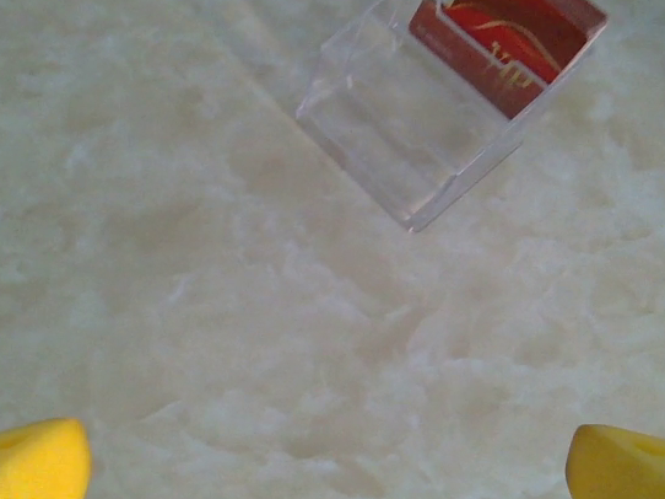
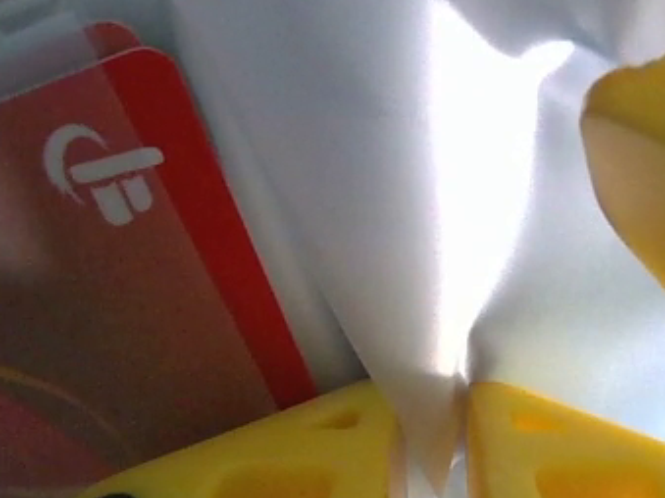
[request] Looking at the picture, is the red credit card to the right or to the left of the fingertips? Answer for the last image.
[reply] left
